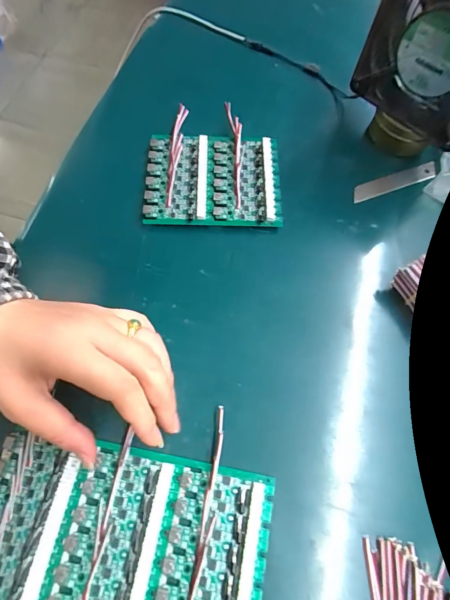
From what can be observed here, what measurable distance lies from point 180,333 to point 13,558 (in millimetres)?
177

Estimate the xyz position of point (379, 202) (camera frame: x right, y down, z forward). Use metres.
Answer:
(0.150, -0.095, 0.333)

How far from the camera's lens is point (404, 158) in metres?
0.346

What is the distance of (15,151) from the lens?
1.310m

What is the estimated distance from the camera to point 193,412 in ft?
0.840

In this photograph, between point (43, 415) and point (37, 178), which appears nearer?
point (43, 415)

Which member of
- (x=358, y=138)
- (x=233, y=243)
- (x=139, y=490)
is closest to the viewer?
(x=139, y=490)

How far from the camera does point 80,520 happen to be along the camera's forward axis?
0.224 meters

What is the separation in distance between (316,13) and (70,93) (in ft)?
4.022

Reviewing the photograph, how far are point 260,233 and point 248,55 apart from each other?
0.258m

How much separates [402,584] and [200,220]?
11.65 inches

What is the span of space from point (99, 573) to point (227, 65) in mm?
538

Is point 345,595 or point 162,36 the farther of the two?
point 162,36

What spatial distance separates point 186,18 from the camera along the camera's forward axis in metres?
0.423

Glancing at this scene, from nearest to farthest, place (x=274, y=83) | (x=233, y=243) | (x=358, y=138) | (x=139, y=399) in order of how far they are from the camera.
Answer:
1. (x=139, y=399)
2. (x=233, y=243)
3. (x=358, y=138)
4. (x=274, y=83)

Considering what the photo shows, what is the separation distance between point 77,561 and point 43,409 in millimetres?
100

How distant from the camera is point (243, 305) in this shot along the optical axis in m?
0.297

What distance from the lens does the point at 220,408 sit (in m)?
0.248

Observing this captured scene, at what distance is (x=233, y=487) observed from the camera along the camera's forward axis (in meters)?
0.235

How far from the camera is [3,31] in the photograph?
57.09 inches

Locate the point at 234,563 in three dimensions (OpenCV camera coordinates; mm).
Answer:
(6, 164, 214)

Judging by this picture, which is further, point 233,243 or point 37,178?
point 37,178

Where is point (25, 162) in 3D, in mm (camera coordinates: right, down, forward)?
(-764, -527, 1315)
